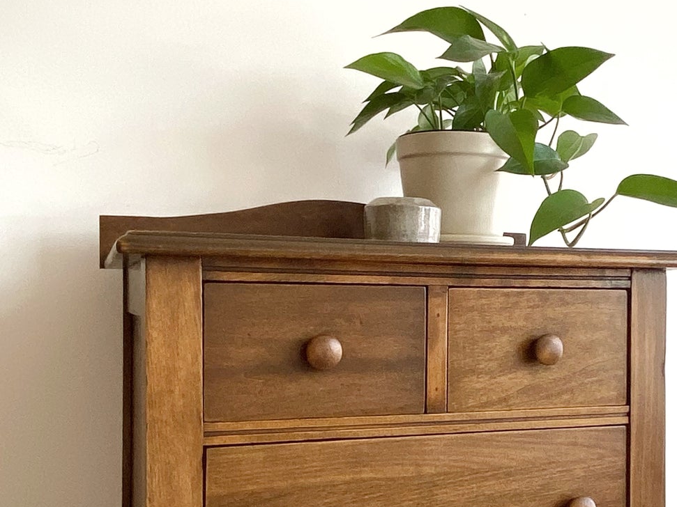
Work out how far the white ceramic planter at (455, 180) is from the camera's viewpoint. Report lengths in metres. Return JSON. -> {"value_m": 2.019}
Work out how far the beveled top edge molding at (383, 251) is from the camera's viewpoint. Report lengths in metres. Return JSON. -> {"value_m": 1.760}
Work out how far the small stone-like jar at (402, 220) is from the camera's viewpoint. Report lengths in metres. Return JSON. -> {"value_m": 1.900}
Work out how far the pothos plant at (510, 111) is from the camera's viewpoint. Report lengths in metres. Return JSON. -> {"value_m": 1.995}
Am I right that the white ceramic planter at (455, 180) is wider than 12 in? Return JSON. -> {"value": false}
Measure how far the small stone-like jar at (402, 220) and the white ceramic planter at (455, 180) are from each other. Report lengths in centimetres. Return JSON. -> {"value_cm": 15.0}
